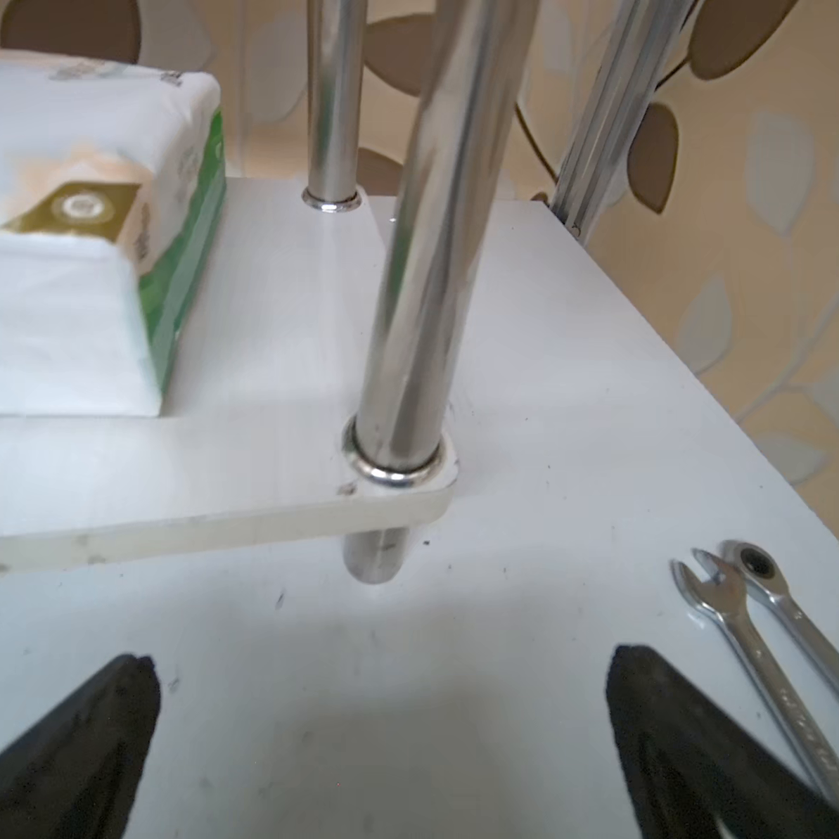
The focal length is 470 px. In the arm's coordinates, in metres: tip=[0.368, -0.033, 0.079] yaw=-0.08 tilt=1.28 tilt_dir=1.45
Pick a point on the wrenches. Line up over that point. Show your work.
Wrenches: pixel (766, 670)
Where the gripper would land: (346, 774)
Offset right in the picture ≈ 0.159 m
Offset up in the picture ≈ 0.035 m
Picture right, in the arm's axes = (cos(yaw), sin(yaw)) = (cos(-0.08), sin(-0.08)) = (0.997, -0.080)
Picture up, in the arm's axes = (-sin(yaw), cos(yaw)) = (0.080, 0.997)
Move = offset right × picture right + offset up × picture up = 0.159 × (0.997, -0.080) + 0.035 × (0.080, 0.997) = (0.161, 0.022) m
Target = tip + move = (0.368, -0.033) + (0.161, 0.022) = (0.529, -0.011) m
Length of the move = √(0.161² + 0.022²) = 0.162 m
Lined up before the move (within 0.02 m)? 0.162 ≥ 0.02, so no
